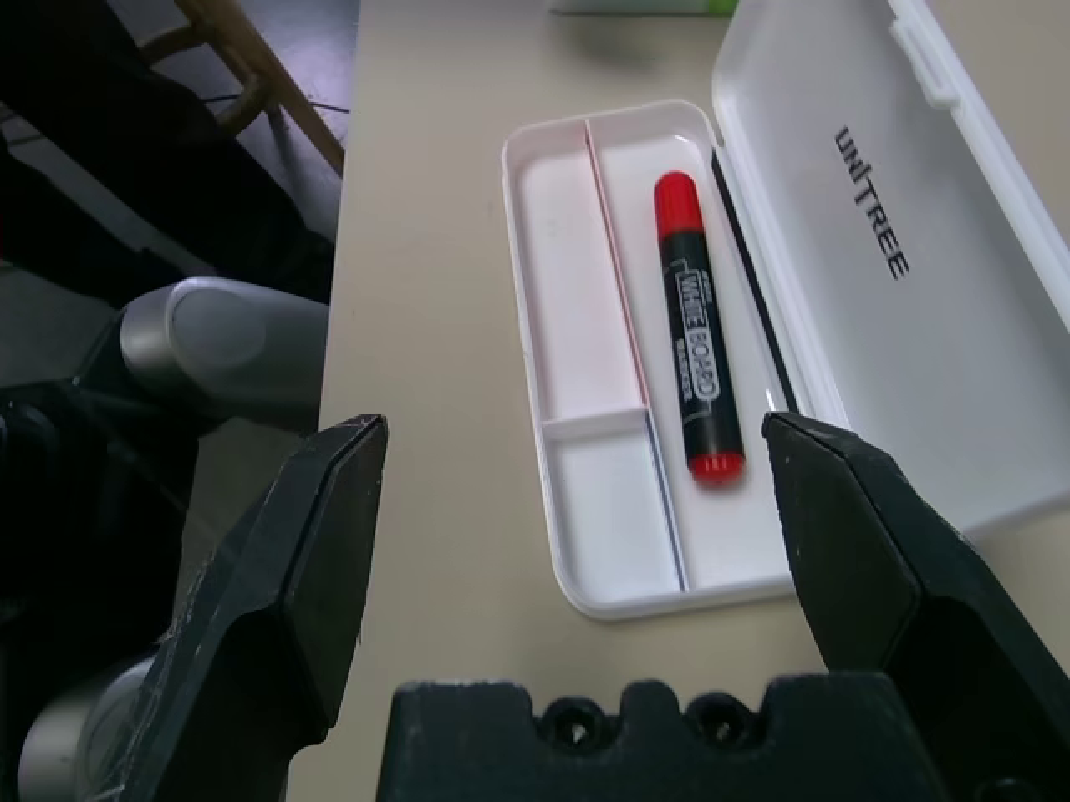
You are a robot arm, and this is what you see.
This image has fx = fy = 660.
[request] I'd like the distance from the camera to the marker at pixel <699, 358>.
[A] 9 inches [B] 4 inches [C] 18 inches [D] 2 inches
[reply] A
